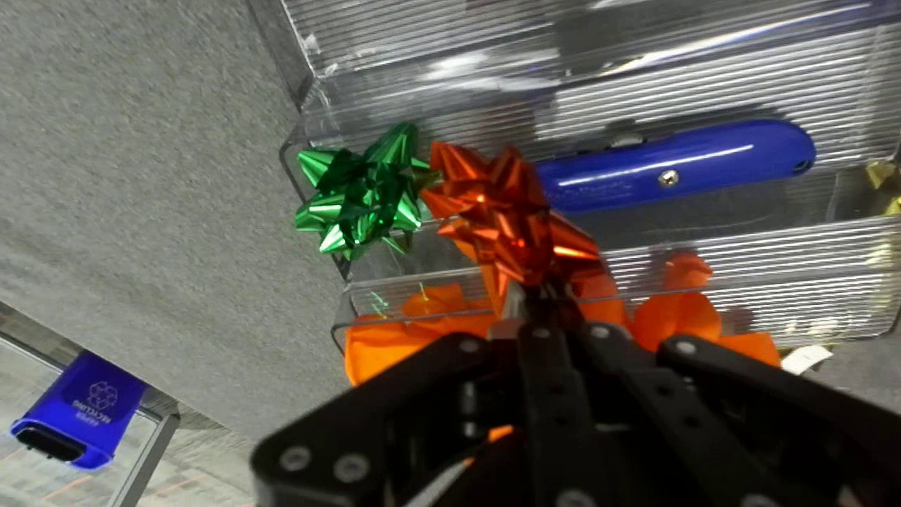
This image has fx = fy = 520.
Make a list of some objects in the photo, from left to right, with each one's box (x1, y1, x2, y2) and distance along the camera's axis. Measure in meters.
1. blue recycling bin: [10, 351, 146, 470]; 1.600 m
2. clear plastic organizer tray: [282, 0, 901, 196]; 0.231 m
3. green gift bow: [296, 123, 440, 260]; 0.221 m
4. orange gift bow: [420, 143, 607, 314]; 0.152 m
5. blue utility knife: [536, 120, 816, 213]; 0.206 m
6. orange gift bow: [630, 252, 781, 368]; 0.220 m

